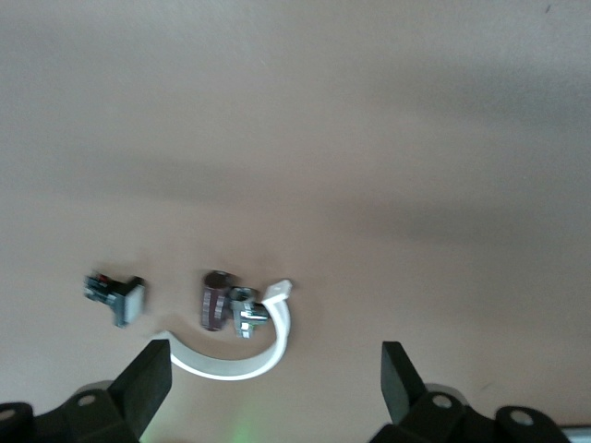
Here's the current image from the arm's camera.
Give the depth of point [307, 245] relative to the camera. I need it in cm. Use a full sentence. Measured from the camera, point [307, 245] is 35 centimeters away.
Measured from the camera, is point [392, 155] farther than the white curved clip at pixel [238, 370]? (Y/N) N.
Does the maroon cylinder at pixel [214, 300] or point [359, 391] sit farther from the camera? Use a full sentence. Measured from the camera, the farther of the maroon cylinder at pixel [214, 300] and point [359, 391] is point [359, 391].
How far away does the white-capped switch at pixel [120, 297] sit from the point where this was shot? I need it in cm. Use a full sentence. The white-capped switch at pixel [120, 297] lies at roughly 38 centimeters from the camera.
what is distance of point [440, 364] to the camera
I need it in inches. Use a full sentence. Point [440, 364] lies at roughly 16 inches from the camera.
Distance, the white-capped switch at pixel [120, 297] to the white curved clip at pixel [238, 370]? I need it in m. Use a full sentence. distance from the white-capped switch at pixel [120, 297] to the white curved clip at pixel [238, 370] is roughly 0.16 meters
